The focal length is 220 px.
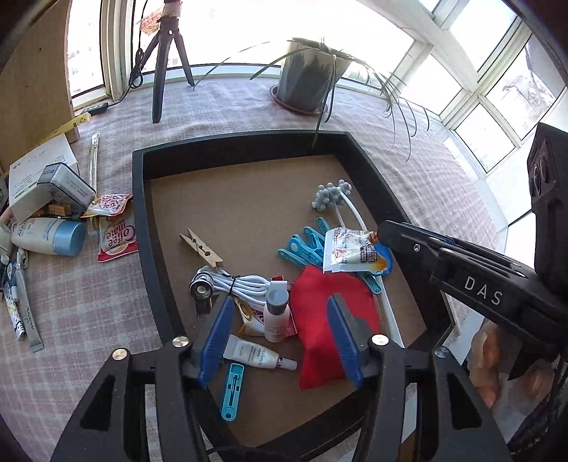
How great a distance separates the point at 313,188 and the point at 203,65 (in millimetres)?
403

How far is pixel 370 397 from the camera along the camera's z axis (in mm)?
49

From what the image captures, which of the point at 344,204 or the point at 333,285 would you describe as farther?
the point at 344,204

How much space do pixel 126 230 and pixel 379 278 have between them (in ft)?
0.933

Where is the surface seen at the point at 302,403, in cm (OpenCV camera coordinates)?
(2.2, 16.3, 17.4)

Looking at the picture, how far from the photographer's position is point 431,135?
0.668 metres

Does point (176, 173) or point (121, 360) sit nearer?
point (121, 360)

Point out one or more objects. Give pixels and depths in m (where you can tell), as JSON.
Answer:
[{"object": "black-rimmed tray", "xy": [141, 213], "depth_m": 0.164}, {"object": "clothespin", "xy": [200, 246], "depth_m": 0.197}, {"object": "red pouch", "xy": [319, 320], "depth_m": 0.171}, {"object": "grey ball massager", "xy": [332, 195], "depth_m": 0.246}, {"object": "plant pot", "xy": [309, 82], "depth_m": 0.317}, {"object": "lotion bottle", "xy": [49, 236]}]

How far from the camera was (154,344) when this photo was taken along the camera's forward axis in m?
0.162

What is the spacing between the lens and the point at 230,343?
0.592 ft

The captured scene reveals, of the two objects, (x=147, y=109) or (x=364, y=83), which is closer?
(x=147, y=109)

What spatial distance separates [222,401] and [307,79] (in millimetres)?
467

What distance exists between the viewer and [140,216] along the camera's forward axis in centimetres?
16.2

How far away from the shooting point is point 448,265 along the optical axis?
0.373 ft

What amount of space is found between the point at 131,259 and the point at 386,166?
458mm

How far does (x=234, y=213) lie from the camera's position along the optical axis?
9.57 inches

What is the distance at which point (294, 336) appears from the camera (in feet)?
0.662

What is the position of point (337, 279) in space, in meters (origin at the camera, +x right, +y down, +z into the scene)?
(0.055, 0.037, 0.205)
